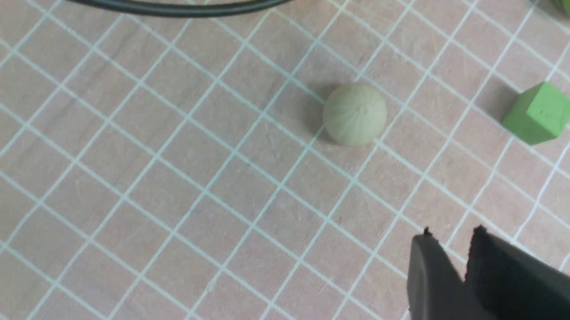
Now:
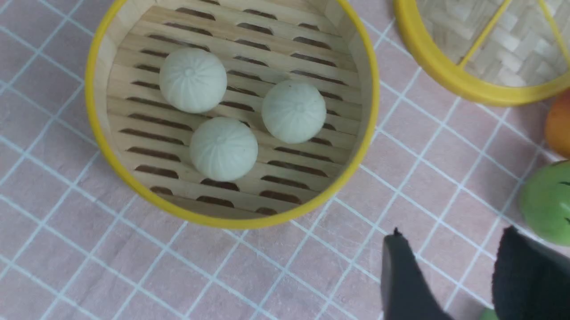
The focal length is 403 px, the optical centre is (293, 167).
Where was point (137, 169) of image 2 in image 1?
out of view
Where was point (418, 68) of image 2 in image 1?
out of view
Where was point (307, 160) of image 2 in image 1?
out of view
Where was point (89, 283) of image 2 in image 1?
[125, 40]
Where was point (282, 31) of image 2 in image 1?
out of view
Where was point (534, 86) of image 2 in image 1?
out of view
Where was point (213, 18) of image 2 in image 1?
out of view
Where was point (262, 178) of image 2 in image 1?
out of view
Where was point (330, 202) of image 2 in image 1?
out of view
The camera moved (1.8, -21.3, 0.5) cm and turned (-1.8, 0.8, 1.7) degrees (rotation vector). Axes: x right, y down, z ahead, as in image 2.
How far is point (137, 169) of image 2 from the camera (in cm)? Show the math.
In image 1: out of view, so can't triangulate
Estimated depth ≈ 32.6 cm
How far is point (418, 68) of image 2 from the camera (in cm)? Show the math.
In image 1: out of view, so can't triangulate
Estimated depth ≈ 38.9 cm
